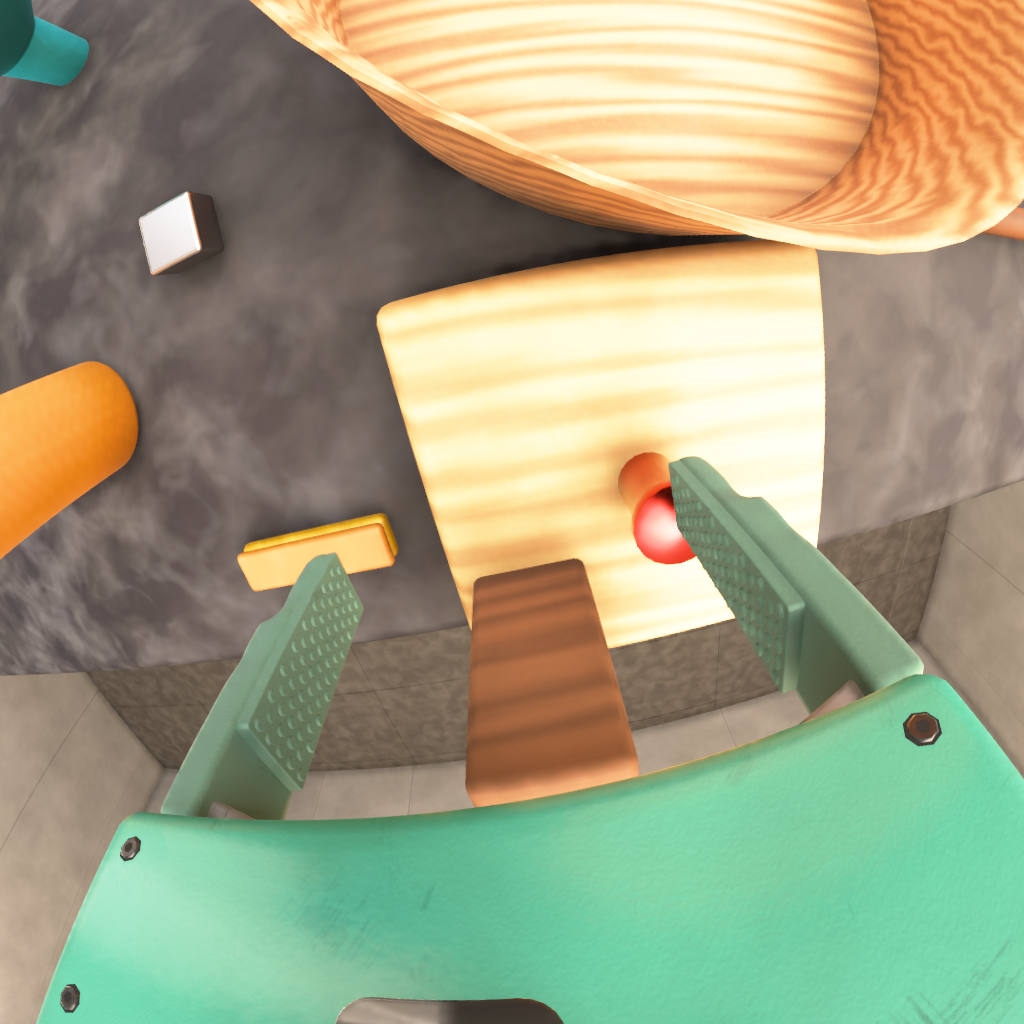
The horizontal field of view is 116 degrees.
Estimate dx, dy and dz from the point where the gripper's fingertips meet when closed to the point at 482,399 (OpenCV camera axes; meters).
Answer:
(-0.008, -0.045, 0.018)

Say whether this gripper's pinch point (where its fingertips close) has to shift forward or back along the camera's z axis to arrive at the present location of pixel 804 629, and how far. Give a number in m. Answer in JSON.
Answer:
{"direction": "back", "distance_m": 0.071}

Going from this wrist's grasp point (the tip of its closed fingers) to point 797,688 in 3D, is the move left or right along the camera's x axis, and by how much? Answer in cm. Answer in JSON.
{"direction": "right", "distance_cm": 5.6}

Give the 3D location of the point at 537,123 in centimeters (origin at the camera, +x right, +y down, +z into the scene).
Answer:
(1.0, -14.9, 15.4)

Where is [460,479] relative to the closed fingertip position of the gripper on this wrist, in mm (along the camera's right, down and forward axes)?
(-16, -19, 30)

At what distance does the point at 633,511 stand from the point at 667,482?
0.74 inches

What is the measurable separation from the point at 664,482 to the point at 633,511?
18 millimetres

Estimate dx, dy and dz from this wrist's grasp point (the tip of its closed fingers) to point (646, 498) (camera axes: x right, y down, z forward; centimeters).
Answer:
(4.1, -1.2, -0.1)

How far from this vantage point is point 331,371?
20.0 centimetres

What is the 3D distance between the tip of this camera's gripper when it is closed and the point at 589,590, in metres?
0.045

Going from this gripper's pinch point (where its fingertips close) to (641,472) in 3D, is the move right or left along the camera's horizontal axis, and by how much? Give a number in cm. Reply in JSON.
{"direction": "right", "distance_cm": 4.4}

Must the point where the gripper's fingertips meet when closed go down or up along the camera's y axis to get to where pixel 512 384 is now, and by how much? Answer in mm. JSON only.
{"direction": "up", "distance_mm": 50}

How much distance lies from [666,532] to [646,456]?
0.036m

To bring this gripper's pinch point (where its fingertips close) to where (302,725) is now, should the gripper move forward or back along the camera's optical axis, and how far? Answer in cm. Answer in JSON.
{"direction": "back", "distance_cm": 4.5}

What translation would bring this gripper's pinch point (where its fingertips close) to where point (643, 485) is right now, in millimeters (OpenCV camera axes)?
(43, -16, 10)

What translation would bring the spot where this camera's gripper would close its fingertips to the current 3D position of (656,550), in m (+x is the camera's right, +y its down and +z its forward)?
(0.046, 0.004, 0.004)

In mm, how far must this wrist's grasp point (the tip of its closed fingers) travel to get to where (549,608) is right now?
36

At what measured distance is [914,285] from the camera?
184 millimetres

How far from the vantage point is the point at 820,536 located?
0.809 feet

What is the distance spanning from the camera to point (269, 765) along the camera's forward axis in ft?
0.288
